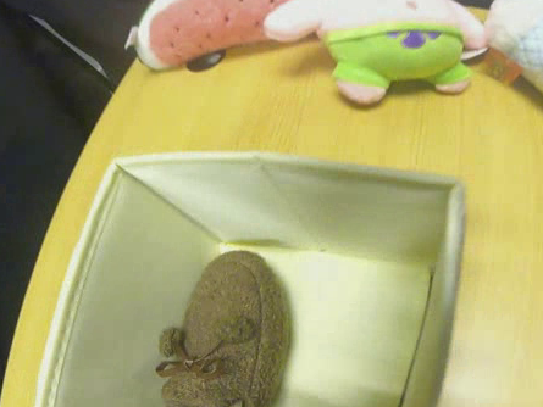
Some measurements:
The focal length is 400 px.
Find the real distance, not the image one, between the spot at (27, 251) and the box at (353, 362). Round it. About 77 cm apart.
Any idea how far the watermelon slice at (222, 14) is from the spot at (103, 165)? Round it. Close to 26 cm.
Is the watermelon slice at (222, 14) at less than 70 cm from the camera? yes
Is the box at (353, 362) nearer than 10 cm to the camera or not? no
please estimate depth for the spot at (444, 288)
Round it. Close to 14 cm.
How much farther off is the spot at (225, 4) than the spot at (188, 167)? Round it. By about 19 cm.
